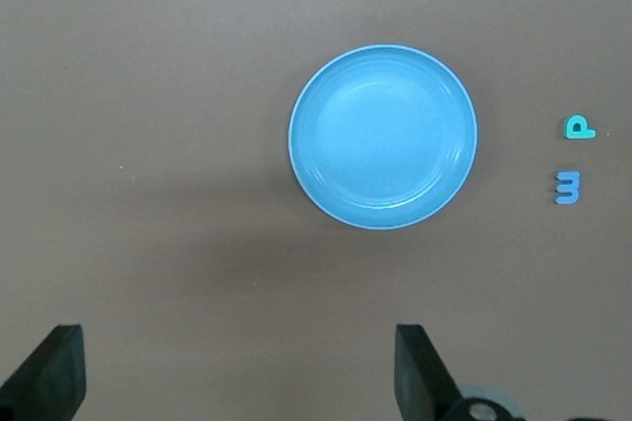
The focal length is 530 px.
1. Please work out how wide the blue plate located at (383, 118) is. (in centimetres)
19.6 centimeters
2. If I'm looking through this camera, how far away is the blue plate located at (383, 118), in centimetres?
56.5 centimeters
